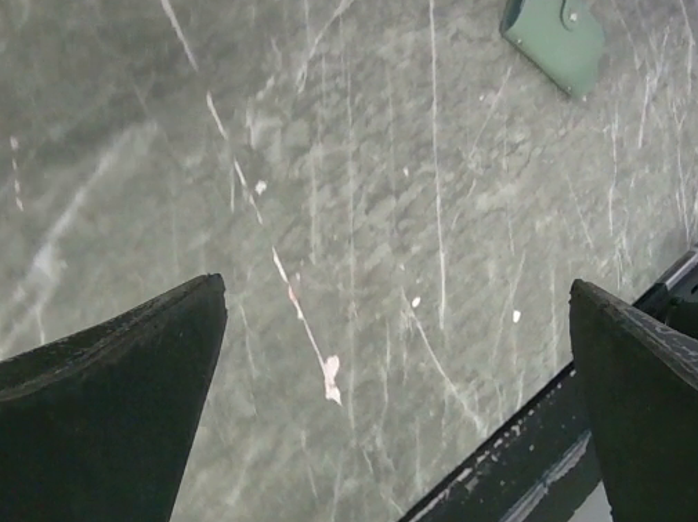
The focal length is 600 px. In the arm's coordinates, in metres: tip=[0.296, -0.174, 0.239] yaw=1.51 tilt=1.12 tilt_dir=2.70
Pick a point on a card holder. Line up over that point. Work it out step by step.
Card holder: pixel (552, 29)
Where the gripper would land: (158, 282)
Error right in the image ≈ 0.306 m
Error up in the image ≈ 0.223 m
Image right, in the arm's axes = (cos(yaw), sin(yaw)) = (cos(1.51), sin(1.51)) = (0.061, 0.998)
Image up, in the arm's axes = (-sin(yaw), cos(yaw)) = (-0.998, 0.061)
Move = error right * image right + error up * image up = 0.306 * (0.061, 0.998) + 0.223 * (-0.998, 0.061) = (-0.204, 0.319) m
New position = tip + move = (0.296, -0.174) + (-0.204, 0.319) = (0.092, 0.145) m
Length of the move = sqrt((-0.204)^2 + 0.319^2) = 0.379 m
Lined up to begin with (within 0.02 m)? 0.379 >= 0.02, so no
